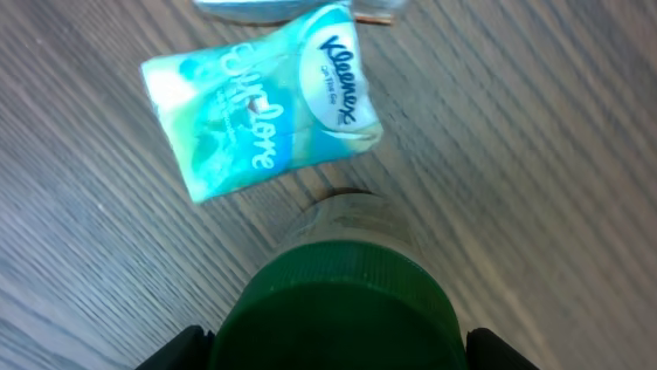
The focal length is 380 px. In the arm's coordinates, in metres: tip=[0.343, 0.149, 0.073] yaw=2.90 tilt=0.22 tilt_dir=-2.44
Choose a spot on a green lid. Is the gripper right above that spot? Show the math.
Green lid: at (338, 349)
Spot straight below the gripper: (348, 348)
Offset right in the picture: about -0.003 m
Offset up in the picture: about 0.008 m
Picture right, in the arm's axes = (cos(yaw), sin(yaw)) = (cos(2.90), sin(2.90)) = (-0.971, 0.239)
Picture up, in the arm's axes = (-sin(yaw), cos(yaw)) = (-0.239, -0.971)
Move = offset right * picture right + offset up * picture up = -0.003 * (-0.971, 0.239) + 0.008 * (-0.239, -0.971) = (0.001, -0.008) m
Goal = tip + move = (0.343, 0.149) + (0.001, -0.008) = (0.344, 0.141) m
Distance to move = sqrt(0.001^2 + (-0.008)^2) = 0.008 m
Lined up (within 0.02 m)? 0.008 < 0.02, so yes
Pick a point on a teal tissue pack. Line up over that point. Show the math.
Teal tissue pack: at (263, 107)
Spot straight below the gripper: (348, 348)
Offset right in the picture: about -0.022 m
Offset up in the picture: about 0.059 m
Picture right, in the arm's axes = (cos(yaw), sin(yaw)) = (cos(2.90), sin(2.90)) = (-0.971, 0.239)
Picture up, in the arm's axes = (-sin(yaw), cos(yaw)) = (-0.239, -0.971)
Move = offset right * picture right + offset up * picture up = -0.022 * (-0.971, 0.239) + 0.059 * (-0.239, -0.971) = (0.007, -0.063) m
Goal = tip + move = (0.343, 0.149) + (0.007, -0.063) = (0.350, 0.086) m
Distance to move = sqrt(0.007^2 + (-0.063)^2) = 0.063 m
Lined up to begin with (within 0.02 m)? 0.063 >= 0.02, so no
